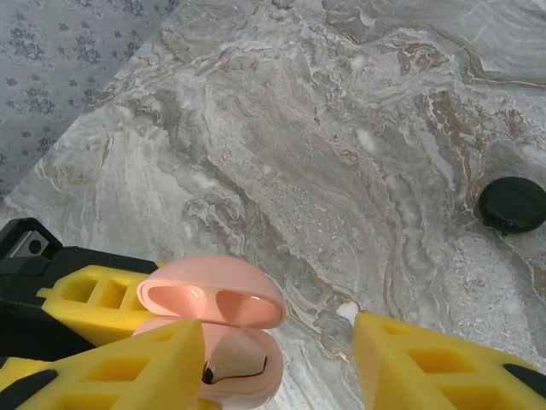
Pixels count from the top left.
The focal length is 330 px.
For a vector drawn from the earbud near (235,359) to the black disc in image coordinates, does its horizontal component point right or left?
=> Right.
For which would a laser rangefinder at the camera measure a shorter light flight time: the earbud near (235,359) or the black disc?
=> The earbud.
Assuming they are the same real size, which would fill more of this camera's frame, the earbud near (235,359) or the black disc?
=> The earbud.
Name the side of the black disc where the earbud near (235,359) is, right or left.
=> Left.
